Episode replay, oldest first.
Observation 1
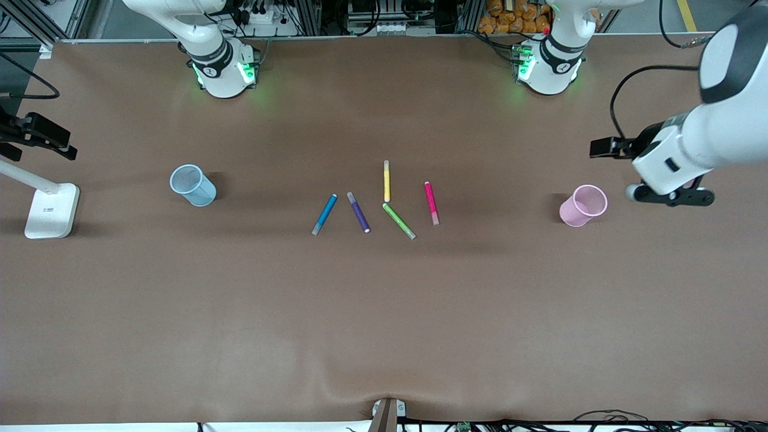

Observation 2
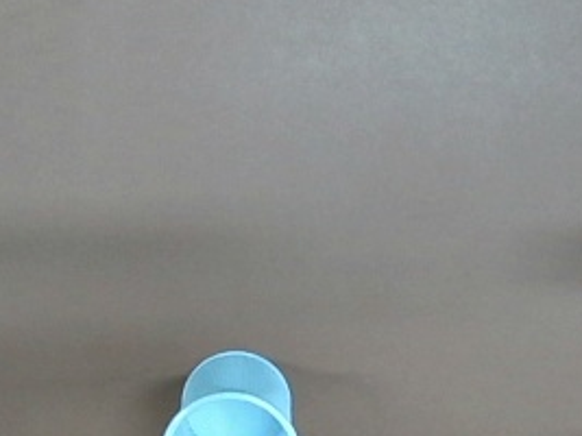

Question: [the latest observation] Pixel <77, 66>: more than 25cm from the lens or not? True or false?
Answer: True

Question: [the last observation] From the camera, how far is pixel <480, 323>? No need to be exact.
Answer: The camera is 63cm from pixel <480, 323>.

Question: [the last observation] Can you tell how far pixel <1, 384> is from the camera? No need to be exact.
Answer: 63cm.

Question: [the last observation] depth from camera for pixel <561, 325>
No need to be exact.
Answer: 63cm from the camera.

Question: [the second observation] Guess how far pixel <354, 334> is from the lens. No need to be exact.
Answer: Pixel <354, 334> sits about 63cm away.

